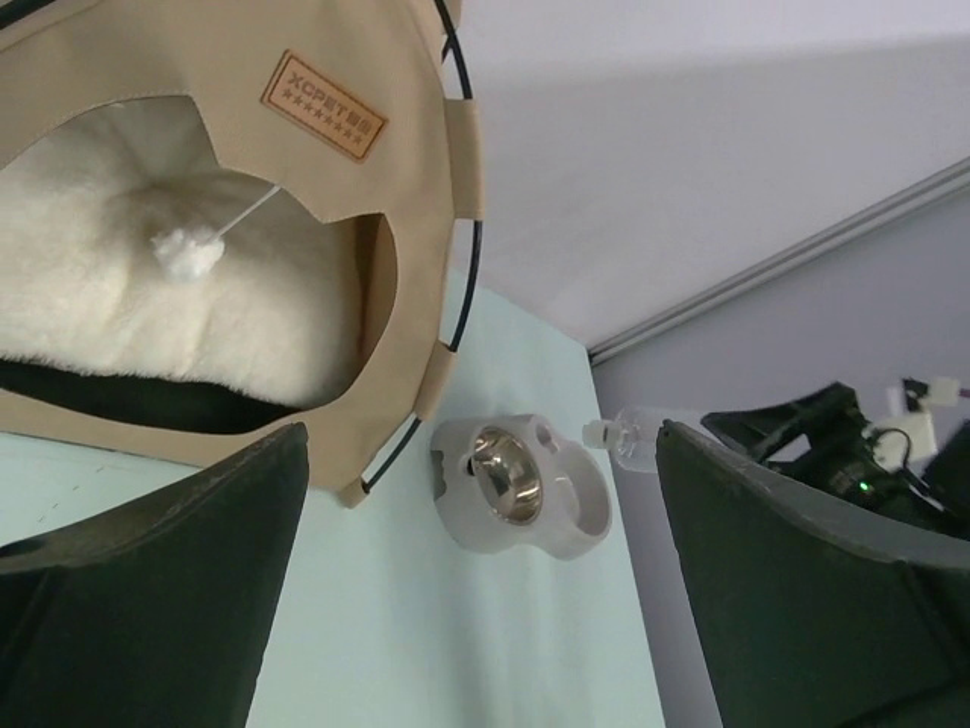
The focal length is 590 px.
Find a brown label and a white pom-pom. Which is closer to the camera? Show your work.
Brown label: at (300, 94), depth ≈ 31.3 cm
White pom-pom: at (187, 254), depth ≈ 37.9 cm
Depths: 31.3 < 37.9
Closer to the camera: brown label
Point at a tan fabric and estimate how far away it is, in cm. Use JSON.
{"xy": [79, 56], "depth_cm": 25.0}
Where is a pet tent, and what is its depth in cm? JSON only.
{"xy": [231, 102], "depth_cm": 29.4}
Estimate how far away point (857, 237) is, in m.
0.888
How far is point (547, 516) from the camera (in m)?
0.699
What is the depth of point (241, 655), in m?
0.108
